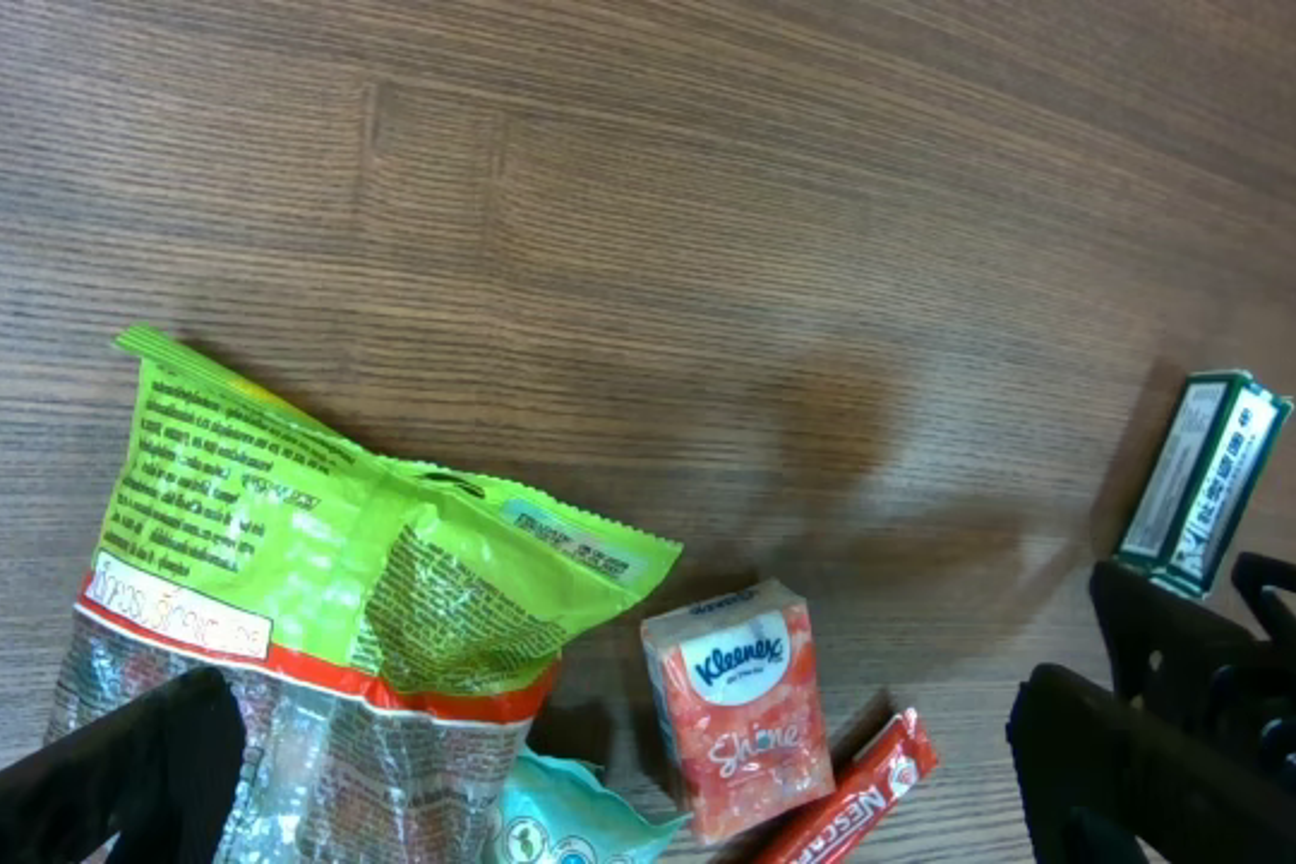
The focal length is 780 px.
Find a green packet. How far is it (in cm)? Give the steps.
Location: (344, 567)
Opposite edges: (300, 682), (391, 460)
Apparent size = √((391 − 300)² + (682 − 460)²) = 240 px
Actual size ≈ 5.6 cm
Depth = focal length × actual size / apparent size = 780 × 5.6 / 240 = 18.2 cm
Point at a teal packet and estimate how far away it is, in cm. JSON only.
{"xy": [567, 824], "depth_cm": 23.1}
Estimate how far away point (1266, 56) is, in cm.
35.0
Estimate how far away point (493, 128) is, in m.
0.23
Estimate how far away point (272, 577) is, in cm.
18.3
